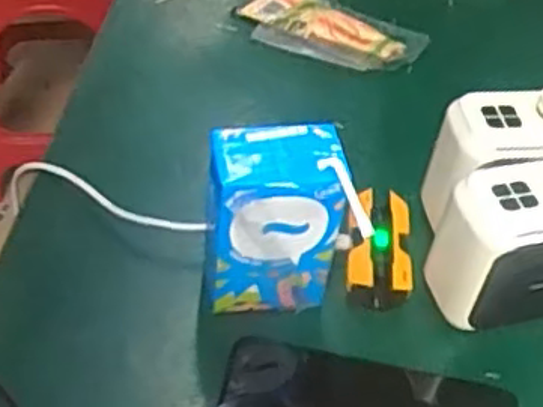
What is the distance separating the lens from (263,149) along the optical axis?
0.43 metres

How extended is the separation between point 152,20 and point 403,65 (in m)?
0.21

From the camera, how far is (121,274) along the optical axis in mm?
495

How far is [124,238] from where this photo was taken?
0.51m

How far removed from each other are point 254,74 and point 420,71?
0.429ft

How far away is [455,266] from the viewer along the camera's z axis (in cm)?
46.0

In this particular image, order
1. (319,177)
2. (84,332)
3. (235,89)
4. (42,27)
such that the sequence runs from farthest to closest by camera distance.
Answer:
1. (42,27)
2. (235,89)
3. (84,332)
4. (319,177)

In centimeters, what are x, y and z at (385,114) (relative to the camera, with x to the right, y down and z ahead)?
(8.6, -6.6, 63.1)

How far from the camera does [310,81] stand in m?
0.66

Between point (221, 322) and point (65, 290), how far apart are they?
3.63 inches

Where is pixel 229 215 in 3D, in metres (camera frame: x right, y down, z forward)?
(-0.021, 0.006, 0.420)

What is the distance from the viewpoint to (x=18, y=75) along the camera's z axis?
6.299 feet

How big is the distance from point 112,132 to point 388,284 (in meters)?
0.24

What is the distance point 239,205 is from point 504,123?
173 mm

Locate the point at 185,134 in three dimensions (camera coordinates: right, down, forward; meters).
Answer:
(-0.062, -0.050, 0.607)

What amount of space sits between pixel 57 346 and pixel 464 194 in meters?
0.23

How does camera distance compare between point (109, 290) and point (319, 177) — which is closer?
point (319, 177)

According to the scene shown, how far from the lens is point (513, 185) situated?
1.473ft

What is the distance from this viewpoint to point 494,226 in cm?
43.2

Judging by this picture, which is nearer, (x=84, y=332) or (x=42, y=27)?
(x=84, y=332)

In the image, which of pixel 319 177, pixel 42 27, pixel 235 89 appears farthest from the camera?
pixel 42 27

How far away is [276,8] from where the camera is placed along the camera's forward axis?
2.327 ft

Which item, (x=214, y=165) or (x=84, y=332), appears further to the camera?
(x=84, y=332)
